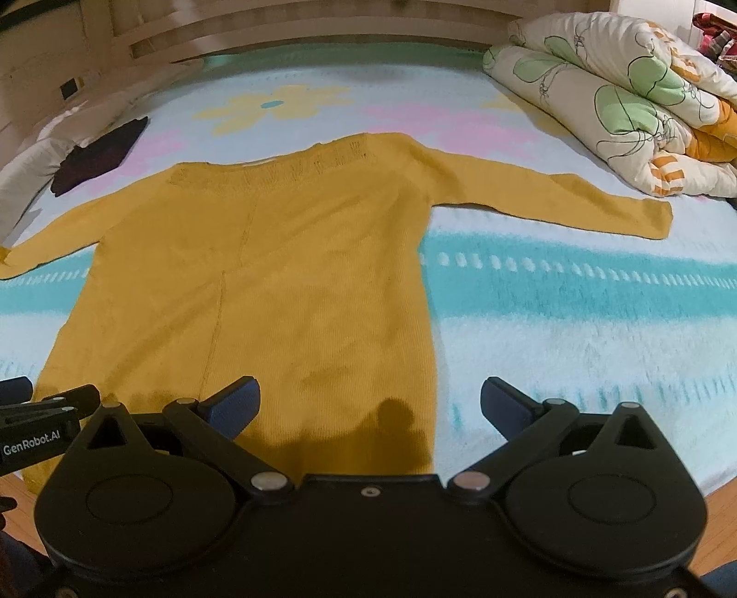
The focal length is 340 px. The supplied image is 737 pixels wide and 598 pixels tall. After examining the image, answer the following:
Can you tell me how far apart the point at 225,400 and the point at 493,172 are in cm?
38.9

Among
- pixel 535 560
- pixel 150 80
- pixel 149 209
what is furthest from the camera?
pixel 150 80

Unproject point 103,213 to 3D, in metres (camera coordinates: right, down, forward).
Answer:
(-0.382, -0.130, 0.354)

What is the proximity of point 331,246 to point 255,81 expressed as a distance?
0.685m

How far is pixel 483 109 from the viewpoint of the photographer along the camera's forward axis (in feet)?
1.777

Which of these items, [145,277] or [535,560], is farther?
[145,277]

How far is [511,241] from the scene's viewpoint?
30.4 centimetres

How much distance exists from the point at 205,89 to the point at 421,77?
1.807 ft

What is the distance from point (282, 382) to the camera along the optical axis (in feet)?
0.711

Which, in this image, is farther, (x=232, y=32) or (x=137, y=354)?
(x=232, y=32)

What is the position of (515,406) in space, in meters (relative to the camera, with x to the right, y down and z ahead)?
(0.047, 0.034, 0.102)

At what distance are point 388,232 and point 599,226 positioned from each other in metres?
0.249

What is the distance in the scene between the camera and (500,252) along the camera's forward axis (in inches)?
11.57

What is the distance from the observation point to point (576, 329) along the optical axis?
24.0 cm

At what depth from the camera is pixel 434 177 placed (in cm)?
36.0

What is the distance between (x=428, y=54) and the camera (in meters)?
0.802

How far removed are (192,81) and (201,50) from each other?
0.251 m

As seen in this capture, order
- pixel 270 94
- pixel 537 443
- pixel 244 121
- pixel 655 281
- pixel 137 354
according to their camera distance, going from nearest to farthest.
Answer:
pixel 537 443 < pixel 137 354 < pixel 655 281 < pixel 244 121 < pixel 270 94

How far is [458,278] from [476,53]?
40.15 inches

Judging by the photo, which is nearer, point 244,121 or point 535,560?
point 535,560

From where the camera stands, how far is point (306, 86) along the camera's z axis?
0.627 meters

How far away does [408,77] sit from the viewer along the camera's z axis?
663mm

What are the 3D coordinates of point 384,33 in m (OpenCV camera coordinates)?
(0.032, -0.895, 0.852)
